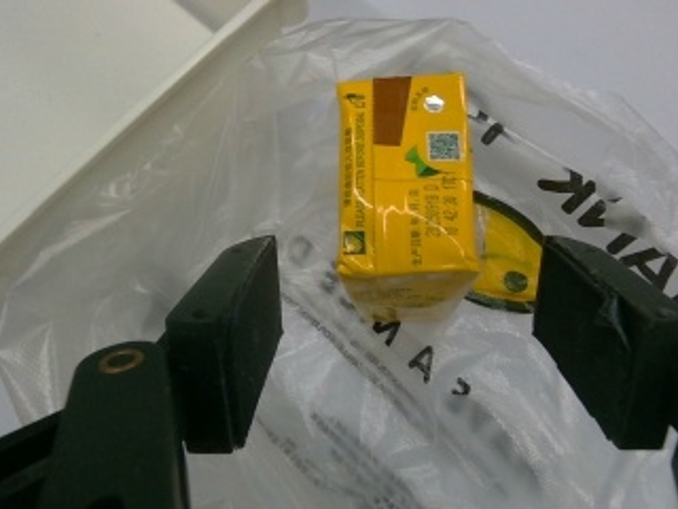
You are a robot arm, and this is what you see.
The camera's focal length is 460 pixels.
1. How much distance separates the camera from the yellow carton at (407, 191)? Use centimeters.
13 centimeters.
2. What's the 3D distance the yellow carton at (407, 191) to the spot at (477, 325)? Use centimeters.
12 centimeters.
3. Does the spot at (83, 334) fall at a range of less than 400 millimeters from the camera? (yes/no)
Yes.
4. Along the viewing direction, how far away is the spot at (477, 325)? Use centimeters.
22 centimeters.
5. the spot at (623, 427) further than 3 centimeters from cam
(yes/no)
Yes.
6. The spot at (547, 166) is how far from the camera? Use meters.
0.21 meters.
